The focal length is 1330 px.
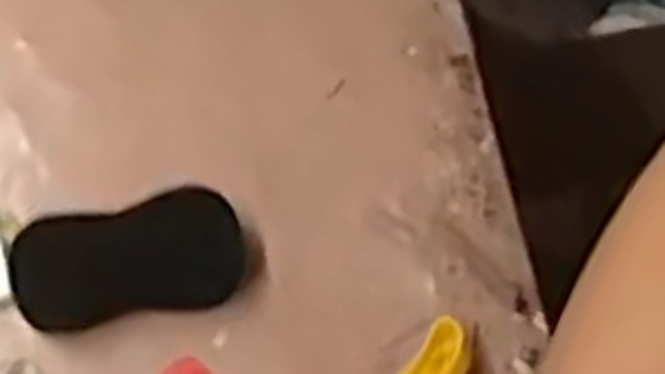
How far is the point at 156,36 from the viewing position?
0.804 m

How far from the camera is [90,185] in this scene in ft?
2.437

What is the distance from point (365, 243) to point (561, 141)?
1.854 ft

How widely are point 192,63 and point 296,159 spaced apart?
0.091 metres

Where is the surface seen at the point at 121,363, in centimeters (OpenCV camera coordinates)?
(-11.4, 9.5, 72.0)

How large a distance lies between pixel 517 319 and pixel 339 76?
178 millimetres

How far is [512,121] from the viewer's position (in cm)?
126.4

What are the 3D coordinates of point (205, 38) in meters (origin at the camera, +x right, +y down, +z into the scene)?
(-0.077, -0.090, 0.804)

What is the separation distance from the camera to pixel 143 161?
29.77 inches

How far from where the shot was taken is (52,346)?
2.391 ft

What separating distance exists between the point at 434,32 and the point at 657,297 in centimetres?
38.7

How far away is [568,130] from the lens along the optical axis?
1258 millimetres

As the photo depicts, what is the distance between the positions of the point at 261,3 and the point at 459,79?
134 millimetres

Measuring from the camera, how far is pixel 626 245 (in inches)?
17.61

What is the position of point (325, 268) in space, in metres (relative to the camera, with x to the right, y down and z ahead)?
(-0.004, 0.044, 0.736)

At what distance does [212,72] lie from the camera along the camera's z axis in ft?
2.591

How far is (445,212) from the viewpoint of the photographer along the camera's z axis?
747 mm

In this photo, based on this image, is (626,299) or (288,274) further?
(288,274)

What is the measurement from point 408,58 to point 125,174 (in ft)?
0.599

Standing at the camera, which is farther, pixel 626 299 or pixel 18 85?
pixel 18 85
